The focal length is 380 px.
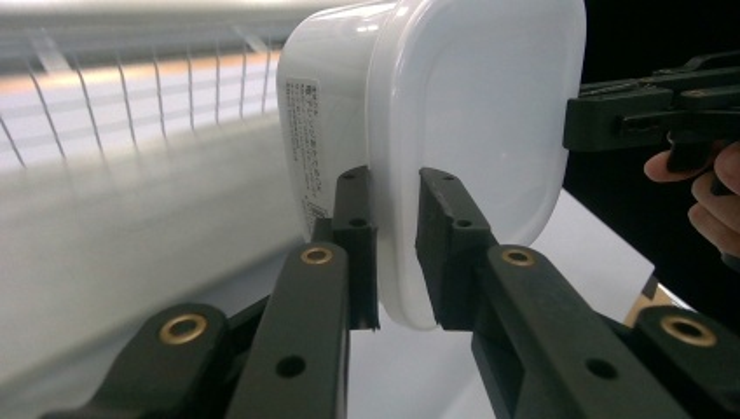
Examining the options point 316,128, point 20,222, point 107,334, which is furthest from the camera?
point 20,222

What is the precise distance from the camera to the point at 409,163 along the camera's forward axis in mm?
121

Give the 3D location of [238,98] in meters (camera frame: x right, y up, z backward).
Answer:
(-0.147, 0.124, -0.421)

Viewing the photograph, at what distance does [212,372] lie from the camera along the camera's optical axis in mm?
54

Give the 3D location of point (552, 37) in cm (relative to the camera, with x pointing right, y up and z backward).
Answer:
(7.9, 7.5, -16.4)

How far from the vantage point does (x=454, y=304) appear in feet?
0.286

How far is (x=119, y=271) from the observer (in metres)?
0.250

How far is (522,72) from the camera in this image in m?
0.164

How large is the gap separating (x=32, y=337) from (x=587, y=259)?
49.6 cm

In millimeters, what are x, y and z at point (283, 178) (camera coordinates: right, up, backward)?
(-80, 28, -349)

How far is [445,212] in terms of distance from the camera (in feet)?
0.289

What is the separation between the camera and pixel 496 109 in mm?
165

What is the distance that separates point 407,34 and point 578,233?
1.454 feet

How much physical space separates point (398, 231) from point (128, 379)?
0.295ft

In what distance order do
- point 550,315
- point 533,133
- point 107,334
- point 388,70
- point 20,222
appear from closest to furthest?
point 550,315, point 388,70, point 533,133, point 107,334, point 20,222

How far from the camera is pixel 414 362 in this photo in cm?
29.1

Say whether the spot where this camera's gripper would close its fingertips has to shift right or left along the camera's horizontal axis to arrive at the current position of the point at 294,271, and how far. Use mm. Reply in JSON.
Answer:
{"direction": "left", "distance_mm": 24}

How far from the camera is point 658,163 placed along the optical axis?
22.1 centimetres

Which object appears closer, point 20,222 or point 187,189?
point 20,222

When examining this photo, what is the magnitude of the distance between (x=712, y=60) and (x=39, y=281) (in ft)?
1.309

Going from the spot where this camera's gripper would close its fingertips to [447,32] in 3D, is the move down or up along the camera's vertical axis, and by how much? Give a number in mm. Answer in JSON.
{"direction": "up", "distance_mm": 58}

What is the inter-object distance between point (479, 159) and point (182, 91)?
0.352m

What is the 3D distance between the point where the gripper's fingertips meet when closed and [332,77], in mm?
63

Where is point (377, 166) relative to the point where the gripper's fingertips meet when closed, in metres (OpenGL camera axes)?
(-0.007, 0.015, -0.006)

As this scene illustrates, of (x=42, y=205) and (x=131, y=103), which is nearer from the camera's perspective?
(x=42, y=205)

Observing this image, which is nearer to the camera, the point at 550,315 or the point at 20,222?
the point at 550,315

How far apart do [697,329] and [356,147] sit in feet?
0.344
